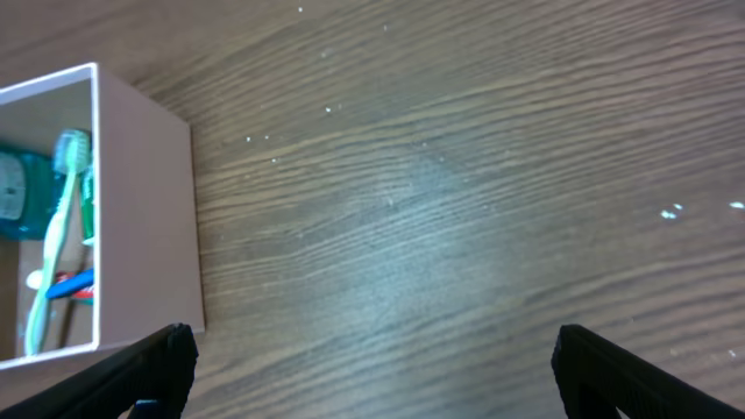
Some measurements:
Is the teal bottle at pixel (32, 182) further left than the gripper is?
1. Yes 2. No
1
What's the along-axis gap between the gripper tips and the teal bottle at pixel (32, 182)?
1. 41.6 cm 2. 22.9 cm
2
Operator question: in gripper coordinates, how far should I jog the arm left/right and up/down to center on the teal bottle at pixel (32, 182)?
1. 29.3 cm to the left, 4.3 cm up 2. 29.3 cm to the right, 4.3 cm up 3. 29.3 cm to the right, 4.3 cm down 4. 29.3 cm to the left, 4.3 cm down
4
